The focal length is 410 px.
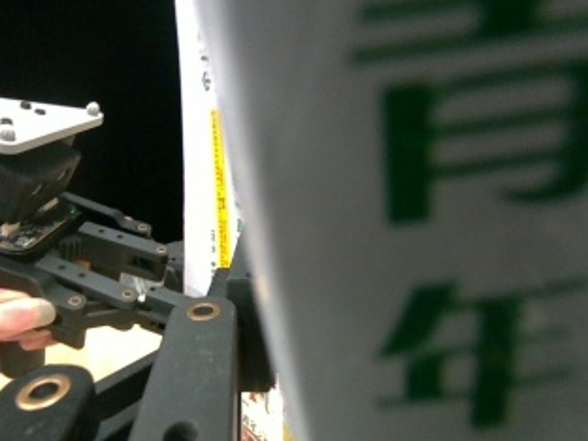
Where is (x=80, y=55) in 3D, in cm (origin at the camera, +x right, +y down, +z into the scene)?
(-49.0, -37.8, 92.8)

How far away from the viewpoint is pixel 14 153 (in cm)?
18.2

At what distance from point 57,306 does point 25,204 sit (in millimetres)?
50

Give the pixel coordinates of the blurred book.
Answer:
(460, 183)

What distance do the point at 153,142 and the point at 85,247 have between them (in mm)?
941

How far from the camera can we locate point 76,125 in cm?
19.6

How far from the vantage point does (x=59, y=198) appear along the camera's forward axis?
22.3 centimetres

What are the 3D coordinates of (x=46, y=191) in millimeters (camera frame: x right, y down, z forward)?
(-120, -14, 197)

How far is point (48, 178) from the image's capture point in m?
0.189

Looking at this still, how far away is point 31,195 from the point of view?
183 mm

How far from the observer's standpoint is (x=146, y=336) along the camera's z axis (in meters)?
0.410

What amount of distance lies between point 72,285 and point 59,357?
25.2 cm

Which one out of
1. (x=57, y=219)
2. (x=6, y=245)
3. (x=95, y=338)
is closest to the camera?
(x=6, y=245)

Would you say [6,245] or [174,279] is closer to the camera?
[6,245]

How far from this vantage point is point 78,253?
222 mm

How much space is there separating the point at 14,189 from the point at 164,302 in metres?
0.083

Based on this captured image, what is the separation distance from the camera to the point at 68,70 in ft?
3.058

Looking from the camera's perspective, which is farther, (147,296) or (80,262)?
(80,262)
